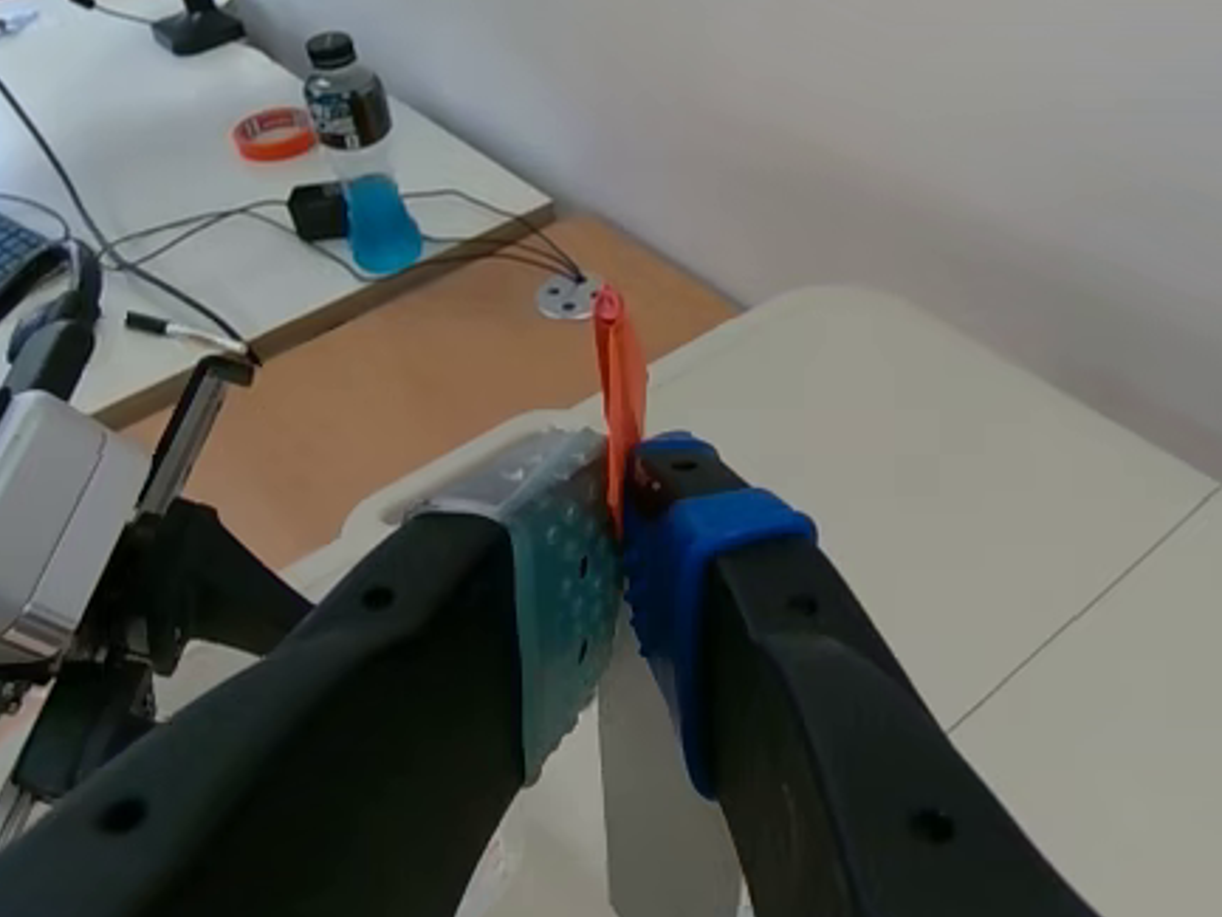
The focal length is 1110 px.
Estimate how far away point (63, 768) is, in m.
0.253
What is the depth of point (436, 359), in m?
0.989
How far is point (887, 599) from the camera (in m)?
0.510
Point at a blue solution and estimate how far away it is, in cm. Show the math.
Location: (385, 235)
Edge pixels: (365, 176), (396, 270)
Apparent span = √((396 - 365)² + (270 - 176)²) = 99 px
True span ≈ 9.2 cm
Depth = focal length × true span / apparent span = 1110 × 9.2 / 99 = 103.2 cm
